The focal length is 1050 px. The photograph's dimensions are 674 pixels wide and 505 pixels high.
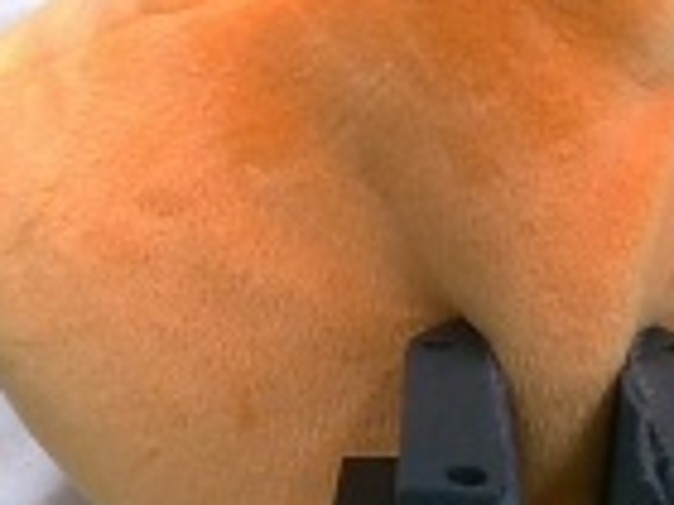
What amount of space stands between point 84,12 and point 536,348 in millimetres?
63

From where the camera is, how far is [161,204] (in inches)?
4.19

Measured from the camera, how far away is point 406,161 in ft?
0.314

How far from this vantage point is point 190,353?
10.9cm

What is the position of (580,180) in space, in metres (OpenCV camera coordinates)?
(0.021, -0.006, 0.091)

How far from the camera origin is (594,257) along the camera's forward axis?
0.092 m

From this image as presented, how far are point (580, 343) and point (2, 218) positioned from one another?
6.4 centimetres

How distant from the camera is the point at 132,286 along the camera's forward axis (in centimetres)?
10.9

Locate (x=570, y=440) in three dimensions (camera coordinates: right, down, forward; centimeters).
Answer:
(2.2, 1.8, 9.7)

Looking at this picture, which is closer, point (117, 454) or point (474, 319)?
point (474, 319)

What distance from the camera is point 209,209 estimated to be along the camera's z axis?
0.342 ft

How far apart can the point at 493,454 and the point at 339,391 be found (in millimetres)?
29

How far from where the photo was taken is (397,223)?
0.099 m

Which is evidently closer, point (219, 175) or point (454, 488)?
point (454, 488)

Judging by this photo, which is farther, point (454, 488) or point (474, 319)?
point (474, 319)

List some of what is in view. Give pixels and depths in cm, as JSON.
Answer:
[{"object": "plush toy", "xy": [401, 189], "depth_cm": 9.7}]

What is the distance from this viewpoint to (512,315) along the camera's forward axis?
0.312ft

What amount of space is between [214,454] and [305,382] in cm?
1.5
